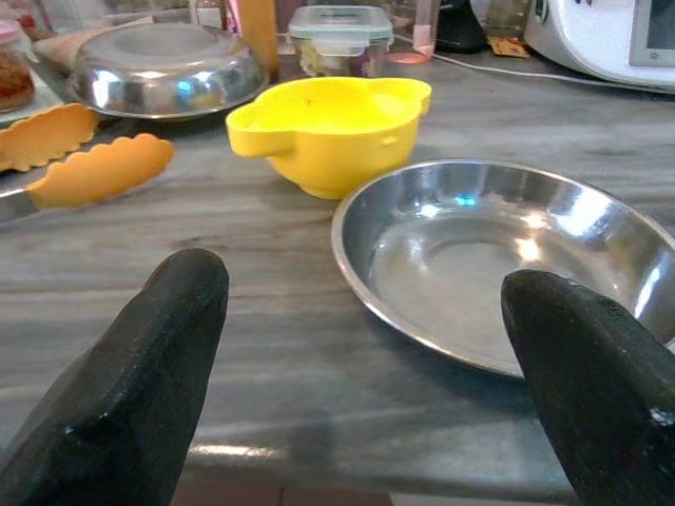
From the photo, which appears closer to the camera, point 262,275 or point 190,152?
point 262,275

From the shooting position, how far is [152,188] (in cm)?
29.0

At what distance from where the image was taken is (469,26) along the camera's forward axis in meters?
0.56

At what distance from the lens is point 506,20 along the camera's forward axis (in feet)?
1.91

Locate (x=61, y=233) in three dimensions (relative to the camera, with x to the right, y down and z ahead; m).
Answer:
(-0.163, -0.011, 0.250)

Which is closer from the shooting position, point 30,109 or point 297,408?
point 297,408

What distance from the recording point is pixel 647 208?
0.899ft

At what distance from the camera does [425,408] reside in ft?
0.53

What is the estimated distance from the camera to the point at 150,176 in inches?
11.26

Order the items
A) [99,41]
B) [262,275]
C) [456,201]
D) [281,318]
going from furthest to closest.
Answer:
[99,41] > [456,201] > [262,275] > [281,318]

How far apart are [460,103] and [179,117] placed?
0.871 ft

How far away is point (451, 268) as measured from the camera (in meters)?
0.23

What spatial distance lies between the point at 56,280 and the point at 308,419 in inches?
6.05

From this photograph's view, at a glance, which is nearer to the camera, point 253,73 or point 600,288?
point 600,288

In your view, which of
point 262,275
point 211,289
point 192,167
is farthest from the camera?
point 192,167

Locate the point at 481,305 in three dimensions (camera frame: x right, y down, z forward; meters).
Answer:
(0.068, 0.026, 0.209)

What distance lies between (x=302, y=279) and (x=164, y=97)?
0.723 feet

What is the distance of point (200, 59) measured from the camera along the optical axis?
35.4 centimetres

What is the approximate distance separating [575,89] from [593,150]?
14.8 centimetres

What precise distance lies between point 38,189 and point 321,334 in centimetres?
18.9

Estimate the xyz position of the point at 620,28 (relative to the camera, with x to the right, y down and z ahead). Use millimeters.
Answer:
(282, -225, 431)

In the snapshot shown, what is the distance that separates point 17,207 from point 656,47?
555 mm

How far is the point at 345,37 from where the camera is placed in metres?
0.42
